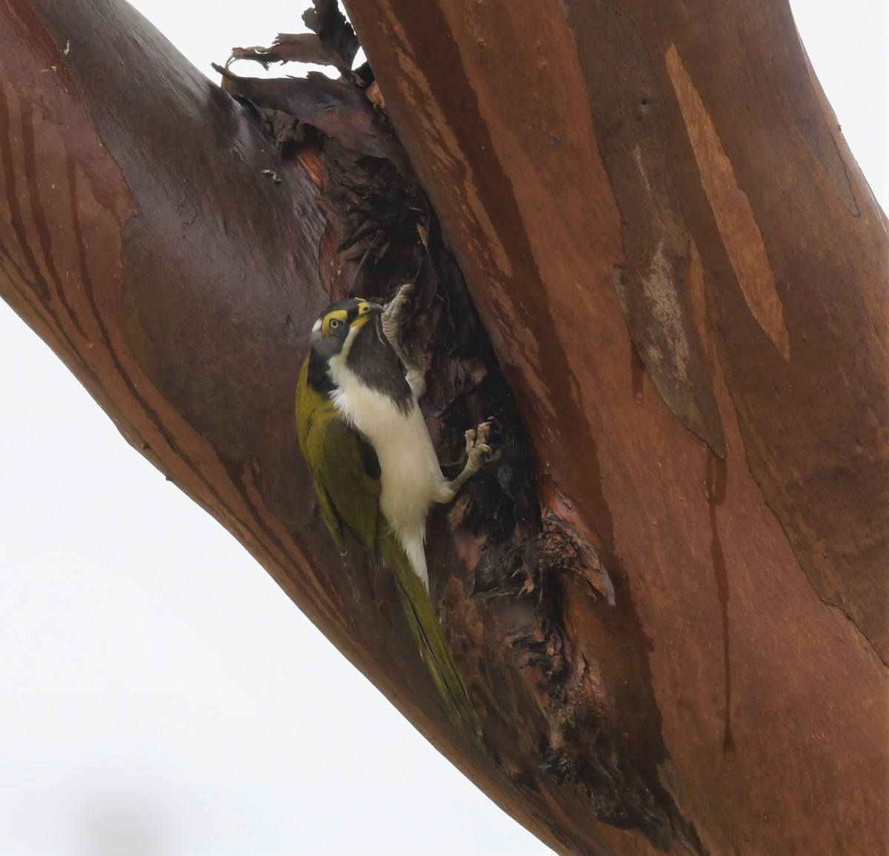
the peeling bark strip at pixel 730,209 range from camera - 0.769 m
the spot at 553,529 range from camera - 0.820 m
estimated depth of the blue-faced honeyeater at pixel 381,463 - 0.975 m
depth reading for the spot at 694,389 - 0.785 m
real distance the peeling bark strip at pixel 730,209 to the blue-faced honeyeater at pixel 381,463 - 0.307 m
